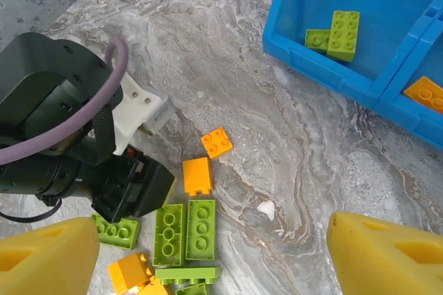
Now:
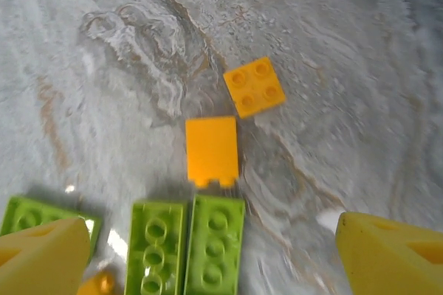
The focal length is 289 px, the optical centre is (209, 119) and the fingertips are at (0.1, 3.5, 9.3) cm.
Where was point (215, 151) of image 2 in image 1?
[198, 175]
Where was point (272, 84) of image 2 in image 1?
[224, 139]
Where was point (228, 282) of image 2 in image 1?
[210, 247]
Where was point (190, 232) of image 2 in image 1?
[187, 221]
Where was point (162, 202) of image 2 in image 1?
[172, 204]
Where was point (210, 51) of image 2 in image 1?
[194, 128]
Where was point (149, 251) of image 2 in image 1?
[166, 231]
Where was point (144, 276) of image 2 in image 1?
[163, 245]
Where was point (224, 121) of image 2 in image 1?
[202, 160]
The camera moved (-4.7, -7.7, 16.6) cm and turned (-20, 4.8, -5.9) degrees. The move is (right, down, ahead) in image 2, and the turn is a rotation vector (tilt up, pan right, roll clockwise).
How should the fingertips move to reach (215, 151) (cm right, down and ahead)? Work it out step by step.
In image 1: (198, 175)
Lens distortion: small
With the camera's turn undone = (198, 175) rotated by (20, -4.8, 5.9) degrees = (173, 70)
Disparity in y = 70 − 151 = -81 px
Pixels from centre = 70 − 119 = -49 px
Depth = (focal length × move down − pixels from centre × move ahead) ÷ disparity = (289 × (-7.7) − (-49) × 16.6) ÷ (-81) = (-2225.3 − (-813.4)) ÷ (-81) = -1411.9 ÷ (-81) = 17.4 cm
Right of the camera = (x − centre x) × depth ÷ focal length = (215 − 209) × 17.4 ÷ 289 = 0.4 cm
Down from the camera = (y − centre y) × depth ÷ focal length = (151 − 119) × 17.4 ÷ 289 = 1.9 cm
From the fingertips = (right, down, depth) − fingertips = (0.4, 1.9, 17.4) − (0.1, 3.5, 9.3) = (0.3, -1.6, 8.1) cm
Between the fingers? no
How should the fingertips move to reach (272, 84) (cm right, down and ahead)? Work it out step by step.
In image 1: (224, 139)
Lens distortion: small
With the camera's turn undone = (224, 139) rotated by (20, -4.8, 5.9) degrees = (203, 36)
Disparity in x = 203 − 272 = -69 px
Pixels from centre = 203 − 209 = -6 px
Depth = (focal length × move right − pixels from centre × move ahead) ÷ disparity = (289 × (-4.7) − (-6) × 16.6) ÷ (-69) = (-1358.3 − (-99.6)) ÷ (-69) = -1258.7 ÷ (-69) = 18.2 cm
Right of the camera = (x − centre x) × depth ÷ focal length = (272 − 209) × 18.2 ÷ 289 = 4.0 cm
Down from the camera = (y − centre y) × depth ÷ focal length = (84 − 119) × 18.2 ÷ 289 = -2.2 cm
From the fingertips = (right, down, depth) − fingertips = (4.0, -2.2, 18.2) − (0.1, 3.5, 9.3) = (3.9, -5.7, 8.9) cm
Between the fingers? no
